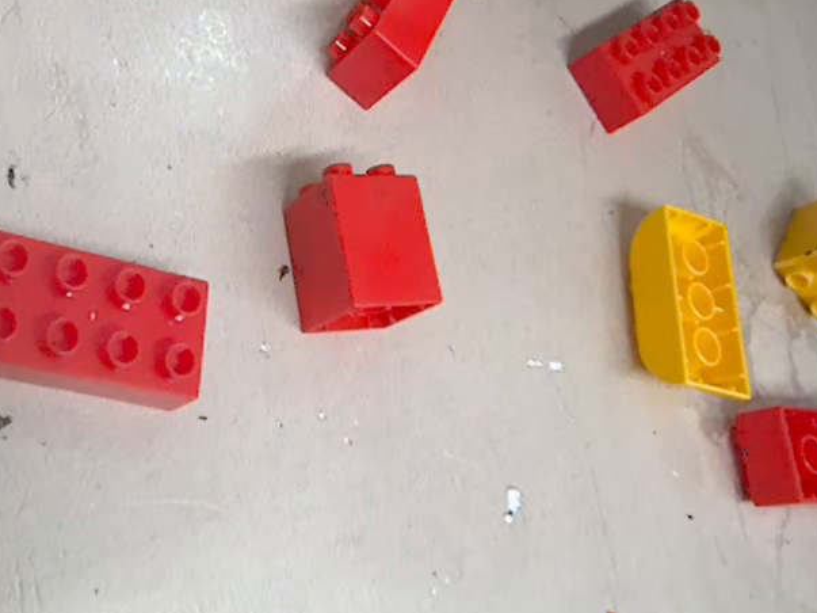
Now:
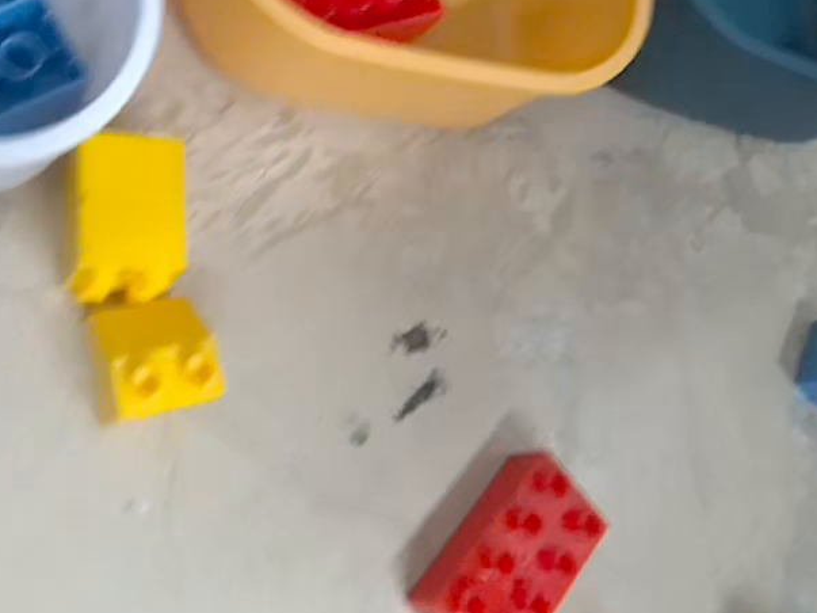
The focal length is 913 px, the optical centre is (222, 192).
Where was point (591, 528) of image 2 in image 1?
[711, 47]
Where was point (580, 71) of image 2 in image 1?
out of view
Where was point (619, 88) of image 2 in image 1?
out of view
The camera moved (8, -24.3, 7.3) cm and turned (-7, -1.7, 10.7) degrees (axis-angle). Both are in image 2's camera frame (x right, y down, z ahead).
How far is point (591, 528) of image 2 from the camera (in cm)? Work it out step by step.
Same point in image 1: (711, 47)
Lens distortion: small, but non-square pixels can throw off triangulation
Depth ≈ 29.3 cm
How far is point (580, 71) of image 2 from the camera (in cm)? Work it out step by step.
Same point in image 1: out of view, so can't triangulate
Depth ≈ 30.6 cm
